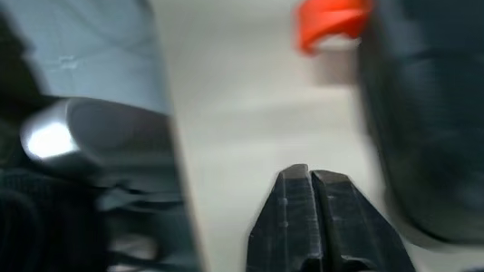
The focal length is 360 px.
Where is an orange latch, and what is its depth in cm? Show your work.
Position in the image: (337, 10)
Opposite edges: (298, 26), (370, 0)
Span in pixels = √((370 − 298)² + (26 − 0)²) = 77 px
True span ≈ 3.9 cm
Depth = focal length × true span / span in pixels = 360 × 3.9 / 77 = 18.2 cm
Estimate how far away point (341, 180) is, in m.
0.092
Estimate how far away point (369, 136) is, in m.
0.194
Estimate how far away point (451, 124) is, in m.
0.137
